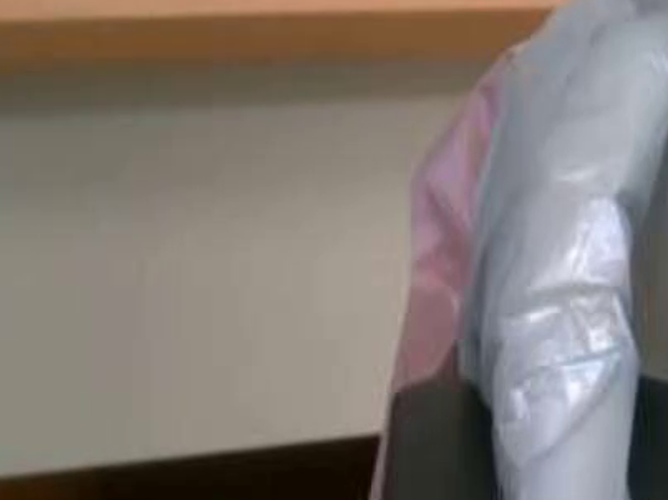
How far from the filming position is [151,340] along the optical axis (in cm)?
37.4

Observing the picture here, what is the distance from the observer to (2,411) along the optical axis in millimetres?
382

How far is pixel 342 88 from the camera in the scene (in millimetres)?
336

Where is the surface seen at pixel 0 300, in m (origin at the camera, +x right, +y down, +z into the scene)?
(-0.139, 0.017, 0.363)

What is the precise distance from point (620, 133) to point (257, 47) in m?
0.234

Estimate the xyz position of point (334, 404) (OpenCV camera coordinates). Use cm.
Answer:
(0.1, 5.7, 39.4)

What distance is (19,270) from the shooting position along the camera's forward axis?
0.359 metres

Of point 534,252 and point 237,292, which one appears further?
point 237,292

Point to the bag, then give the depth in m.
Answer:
(584, 252), 0.089 m

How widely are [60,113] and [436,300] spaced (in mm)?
239

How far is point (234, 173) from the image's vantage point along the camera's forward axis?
34.8 cm

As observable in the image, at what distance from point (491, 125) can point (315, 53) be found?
0.201m

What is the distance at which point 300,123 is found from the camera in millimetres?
341

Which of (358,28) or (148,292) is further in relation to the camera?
(148,292)

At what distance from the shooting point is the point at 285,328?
37.7cm

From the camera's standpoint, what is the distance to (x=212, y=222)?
0.356m

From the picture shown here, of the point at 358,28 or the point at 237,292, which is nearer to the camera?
the point at 358,28
